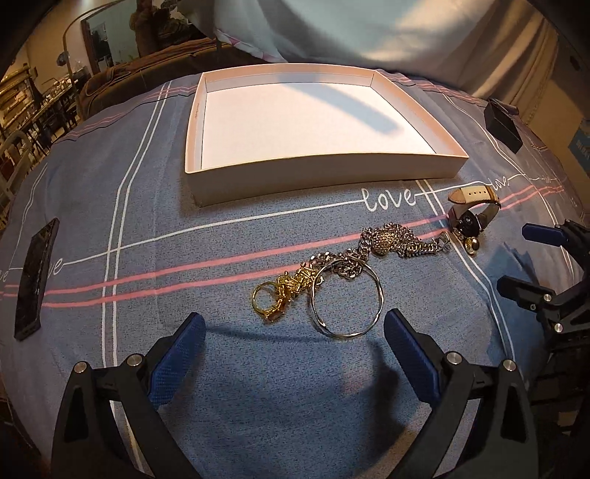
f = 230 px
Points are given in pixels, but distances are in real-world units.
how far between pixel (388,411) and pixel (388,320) Approximately 6.3 cm.
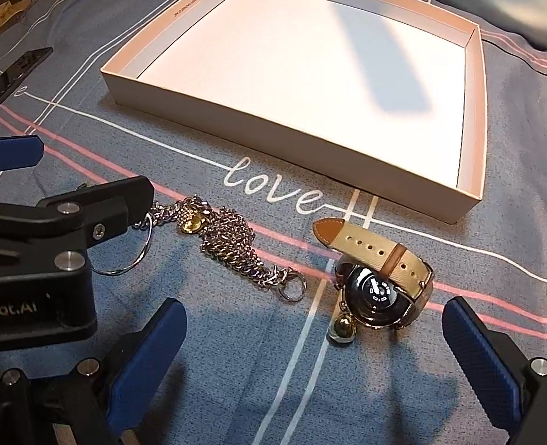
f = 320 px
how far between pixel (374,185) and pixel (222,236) Approximately 10.0 cm.
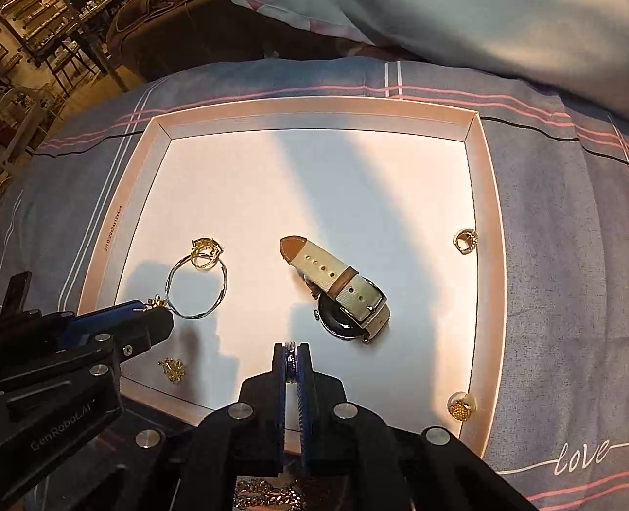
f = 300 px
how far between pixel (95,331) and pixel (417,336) Approximately 18.3 cm.
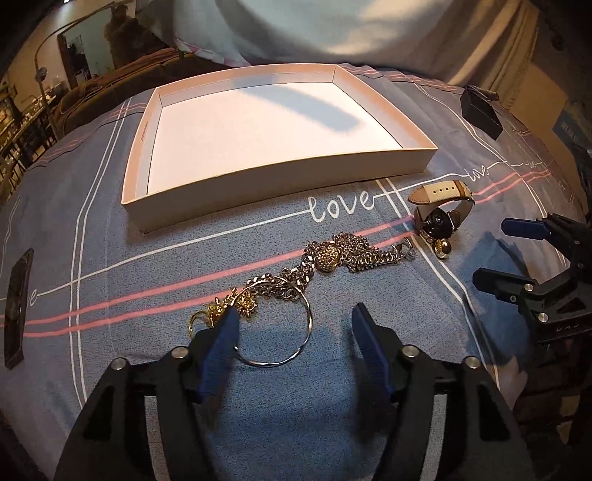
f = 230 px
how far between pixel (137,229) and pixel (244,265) Approximately 10.0 cm.
